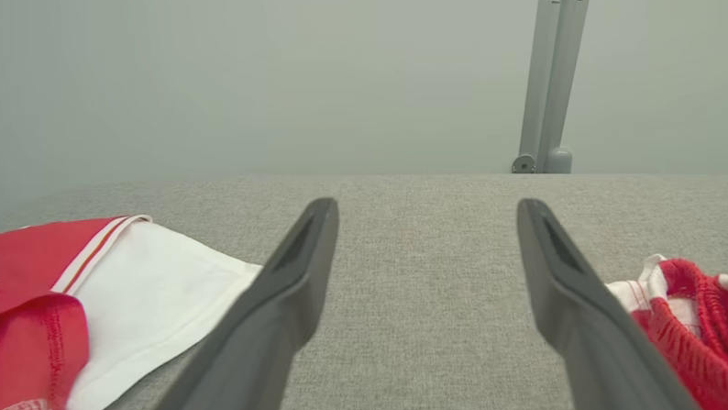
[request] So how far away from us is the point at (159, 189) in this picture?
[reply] 40.2cm
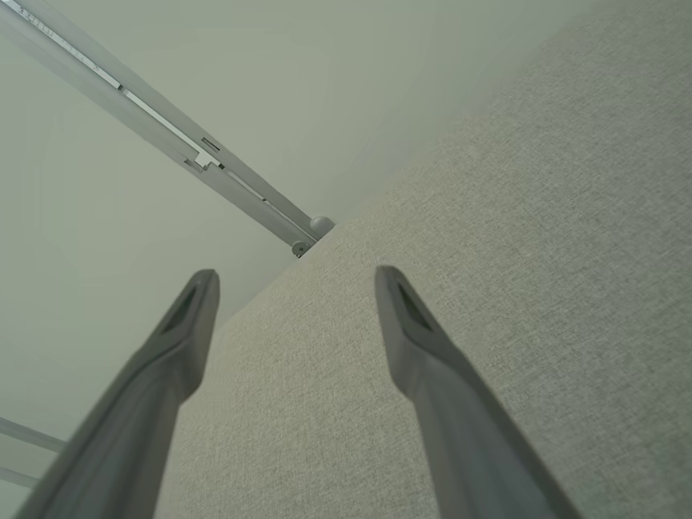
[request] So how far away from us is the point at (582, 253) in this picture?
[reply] 23.3cm
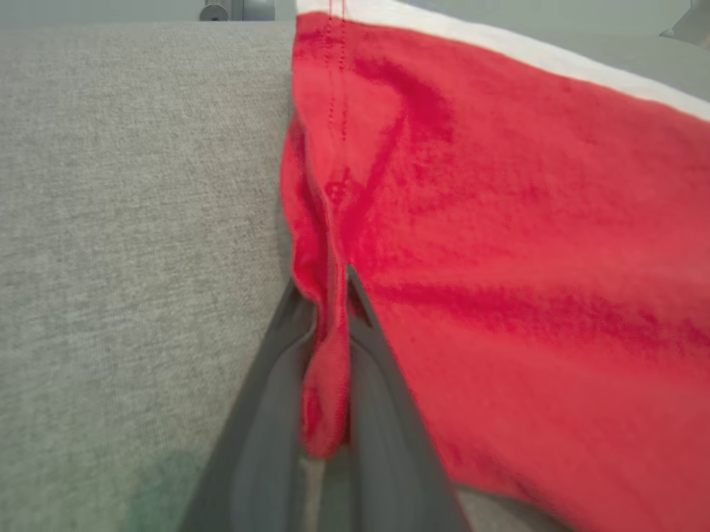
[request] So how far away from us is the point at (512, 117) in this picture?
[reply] 13.6cm
